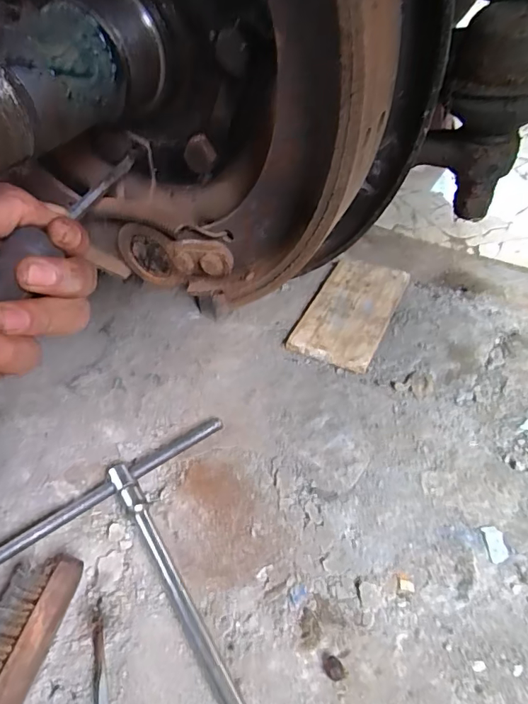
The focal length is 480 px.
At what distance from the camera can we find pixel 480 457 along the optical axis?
1.571ft

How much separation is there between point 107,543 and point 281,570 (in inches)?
6.52

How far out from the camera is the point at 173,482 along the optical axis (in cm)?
49.4

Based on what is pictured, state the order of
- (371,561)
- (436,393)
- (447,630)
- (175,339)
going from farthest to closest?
(175,339) > (436,393) > (371,561) > (447,630)

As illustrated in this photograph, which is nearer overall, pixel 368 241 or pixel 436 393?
pixel 436 393

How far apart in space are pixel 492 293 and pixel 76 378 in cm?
53.9

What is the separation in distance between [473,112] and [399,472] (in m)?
0.357

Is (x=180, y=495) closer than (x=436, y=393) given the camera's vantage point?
Yes

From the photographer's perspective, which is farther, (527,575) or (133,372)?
(133,372)

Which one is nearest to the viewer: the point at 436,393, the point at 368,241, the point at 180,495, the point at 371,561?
the point at 371,561

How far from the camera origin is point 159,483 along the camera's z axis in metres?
0.494

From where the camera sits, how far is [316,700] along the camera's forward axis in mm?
365

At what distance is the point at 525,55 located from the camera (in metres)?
0.184

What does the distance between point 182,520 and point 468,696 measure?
27.0 cm

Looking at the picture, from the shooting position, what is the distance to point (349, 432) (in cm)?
50.7

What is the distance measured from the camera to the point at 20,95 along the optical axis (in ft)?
0.539

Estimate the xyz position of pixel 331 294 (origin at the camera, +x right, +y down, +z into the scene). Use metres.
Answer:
(0.089, -0.076, 0.631)

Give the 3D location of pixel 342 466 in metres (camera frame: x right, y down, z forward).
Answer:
(0.080, 0.116, 0.486)

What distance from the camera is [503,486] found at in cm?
45.6

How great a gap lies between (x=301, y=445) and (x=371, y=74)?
0.398 metres

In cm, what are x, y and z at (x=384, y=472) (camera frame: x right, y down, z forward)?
(12.1, 12.1, 47.9)

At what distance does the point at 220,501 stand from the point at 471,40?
16.00 inches

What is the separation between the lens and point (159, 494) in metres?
0.486
